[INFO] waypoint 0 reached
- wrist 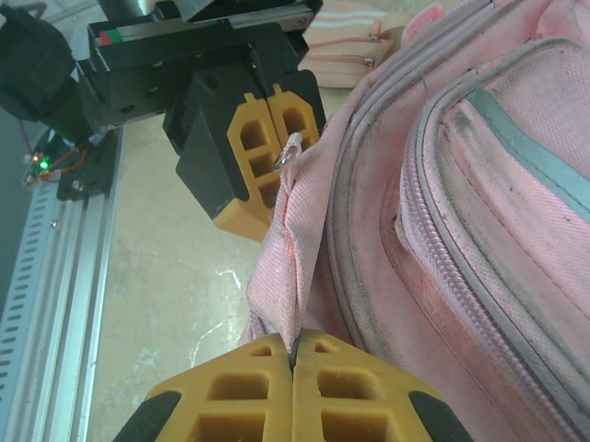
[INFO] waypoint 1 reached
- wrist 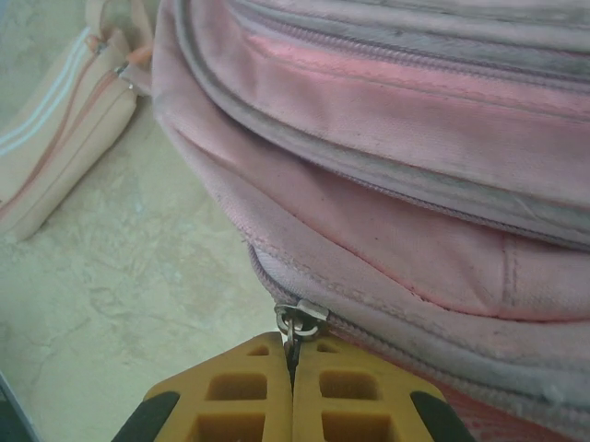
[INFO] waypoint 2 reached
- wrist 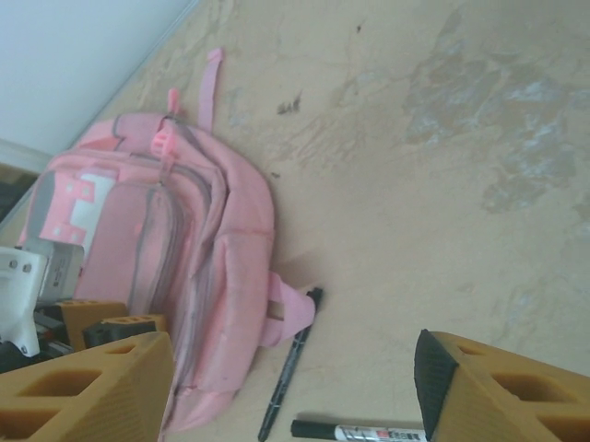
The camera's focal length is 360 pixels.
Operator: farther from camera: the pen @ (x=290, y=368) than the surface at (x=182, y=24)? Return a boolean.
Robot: False
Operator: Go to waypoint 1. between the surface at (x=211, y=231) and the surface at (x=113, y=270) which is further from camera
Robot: Of the two, the surface at (x=211, y=231) and the surface at (x=113, y=270), the farther is the surface at (x=113, y=270).
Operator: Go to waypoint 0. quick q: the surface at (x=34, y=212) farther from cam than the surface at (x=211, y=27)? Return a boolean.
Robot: True
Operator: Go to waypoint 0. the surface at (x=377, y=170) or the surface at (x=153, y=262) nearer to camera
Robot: For the surface at (x=377, y=170) versus the surface at (x=153, y=262), closer to the camera is the surface at (x=377, y=170).
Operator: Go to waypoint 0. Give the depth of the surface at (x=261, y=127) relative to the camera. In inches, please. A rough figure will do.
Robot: The range from the camera to the surface at (x=261, y=127) is 5 in.
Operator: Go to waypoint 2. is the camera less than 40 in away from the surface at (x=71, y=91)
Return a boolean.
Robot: True
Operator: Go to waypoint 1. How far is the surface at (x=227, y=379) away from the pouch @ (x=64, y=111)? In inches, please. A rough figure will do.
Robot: The estimated distance from the pouch @ (x=64, y=111) to the surface at (x=227, y=379) is 11 in.
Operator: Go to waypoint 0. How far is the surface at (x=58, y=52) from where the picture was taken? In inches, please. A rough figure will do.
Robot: The scene depth at the surface at (x=58, y=52) is 14 in.
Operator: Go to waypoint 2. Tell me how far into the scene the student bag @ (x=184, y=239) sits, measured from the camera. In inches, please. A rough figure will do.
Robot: The student bag @ (x=184, y=239) has a depth from the camera of 13 in.
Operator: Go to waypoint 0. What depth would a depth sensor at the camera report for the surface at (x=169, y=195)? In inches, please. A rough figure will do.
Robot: Measured from the camera, the surface at (x=169, y=195) is 15 in away.
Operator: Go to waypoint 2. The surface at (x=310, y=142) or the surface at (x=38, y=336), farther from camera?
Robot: Between the surface at (x=310, y=142) and the surface at (x=38, y=336), the one lying at greater depth is the surface at (x=310, y=142).
